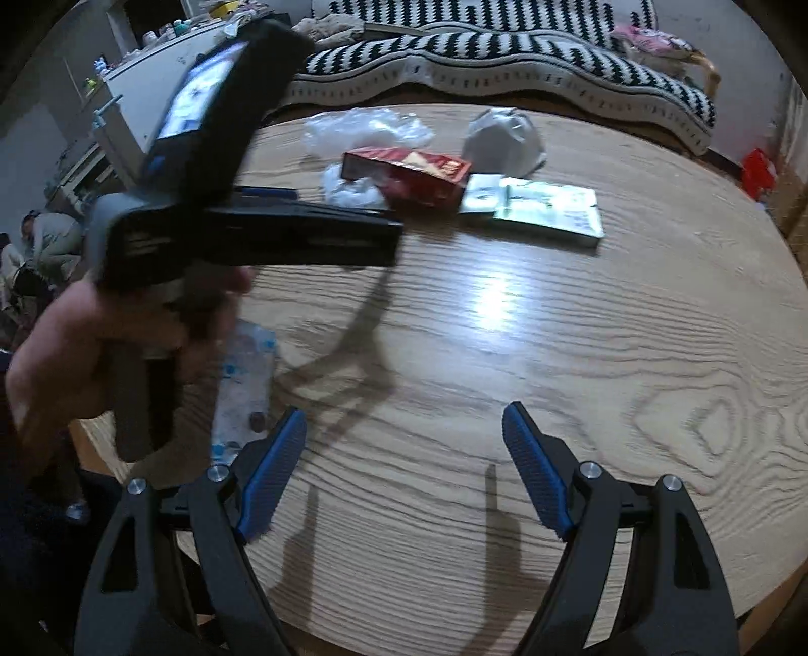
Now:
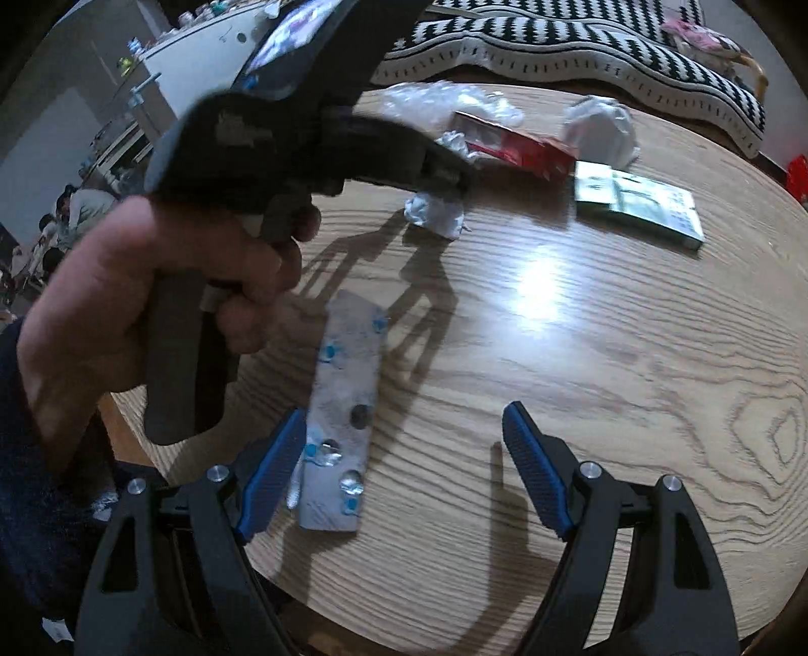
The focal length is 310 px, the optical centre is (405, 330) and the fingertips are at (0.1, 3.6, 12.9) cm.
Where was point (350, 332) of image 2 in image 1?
[245, 352]
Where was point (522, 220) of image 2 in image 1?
[409, 237]
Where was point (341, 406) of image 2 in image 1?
[241, 413]
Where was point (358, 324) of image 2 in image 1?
[251, 345]
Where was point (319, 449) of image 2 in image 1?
[225, 450]
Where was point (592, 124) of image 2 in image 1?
[485, 137]
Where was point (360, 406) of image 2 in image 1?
[257, 413]
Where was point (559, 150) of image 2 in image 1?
[438, 177]
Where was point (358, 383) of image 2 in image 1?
[253, 394]
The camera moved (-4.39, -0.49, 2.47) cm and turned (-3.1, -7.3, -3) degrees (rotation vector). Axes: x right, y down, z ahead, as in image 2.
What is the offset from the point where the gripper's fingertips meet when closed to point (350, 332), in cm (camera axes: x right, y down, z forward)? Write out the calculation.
Same point in image 1: (245, 352)
Lens distortion: too large to triangulate
Depth by eye ≈ 15.1 cm
Right of the camera = (x - centre x) * depth / focal length = (350 - 405) * 15.1 / 310 = -2.7 cm
Down from the camera = (y - centre y) * depth / focal length = (332 - 330) * 15.1 / 310 = 0.1 cm
From the fingertips = (right, down, depth) - fingertips = (-2.7, 0.1, 15.1) - (0.1, 3.6, 12.9) = (-2.8, -3.5, 2.2) cm
Is that point where the fingertips would close? no
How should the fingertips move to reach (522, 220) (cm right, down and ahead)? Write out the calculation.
Same point in image 1: (409, 237)
Lens distortion: too large to triangulate
Depth by eye ≈ 18.2 cm
Right of the camera ≈ 7.6 cm
Down from the camera ≈ -7.1 cm
From the fingertips = (right, down, depth) - fingertips = (7.6, -7.1, 18.2) - (0.1, 3.6, 12.9) = (7.5, -10.7, 5.3) cm
Is that point where the fingertips would close? no
